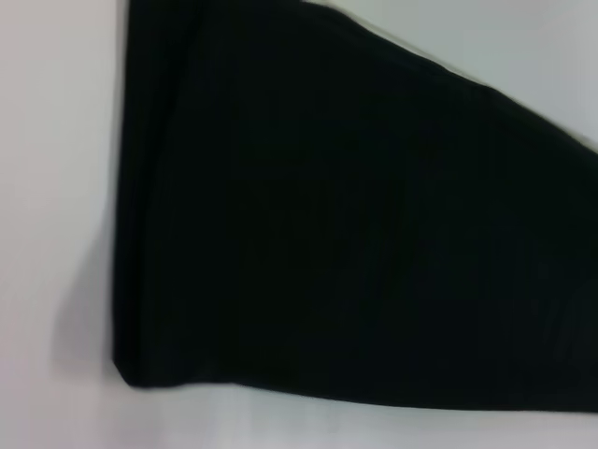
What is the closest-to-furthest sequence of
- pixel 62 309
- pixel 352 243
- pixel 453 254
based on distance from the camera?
pixel 62 309
pixel 352 243
pixel 453 254

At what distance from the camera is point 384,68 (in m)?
0.361

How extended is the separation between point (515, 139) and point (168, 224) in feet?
1.021

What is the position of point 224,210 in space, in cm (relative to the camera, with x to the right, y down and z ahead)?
(-3.1, -0.8, 25.7)

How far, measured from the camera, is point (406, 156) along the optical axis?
356 millimetres

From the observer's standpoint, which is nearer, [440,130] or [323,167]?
[323,167]

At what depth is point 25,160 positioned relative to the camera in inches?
8.26

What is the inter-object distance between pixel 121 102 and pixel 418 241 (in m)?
0.184

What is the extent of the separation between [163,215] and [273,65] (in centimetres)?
11.6

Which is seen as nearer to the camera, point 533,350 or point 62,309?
point 62,309

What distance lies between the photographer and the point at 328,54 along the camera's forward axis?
0.335 metres

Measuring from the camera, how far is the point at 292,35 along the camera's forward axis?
0.321 meters

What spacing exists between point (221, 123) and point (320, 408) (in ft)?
0.456

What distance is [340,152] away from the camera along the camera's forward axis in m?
0.318

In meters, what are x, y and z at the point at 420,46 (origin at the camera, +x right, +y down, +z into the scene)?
(0.090, -0.128, 0.404)

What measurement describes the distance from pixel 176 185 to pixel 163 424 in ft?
0.314

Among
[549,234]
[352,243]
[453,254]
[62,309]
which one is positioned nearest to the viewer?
[62,309]

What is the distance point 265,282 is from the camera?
10.12 inches

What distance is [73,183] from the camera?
0.713 ft

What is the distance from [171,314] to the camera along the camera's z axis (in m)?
0.223

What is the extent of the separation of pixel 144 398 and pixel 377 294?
0.447 ft

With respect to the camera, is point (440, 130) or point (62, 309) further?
point (440, 130)

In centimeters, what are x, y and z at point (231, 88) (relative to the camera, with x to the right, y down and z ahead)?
(-3.0, -6.9, 28.0)
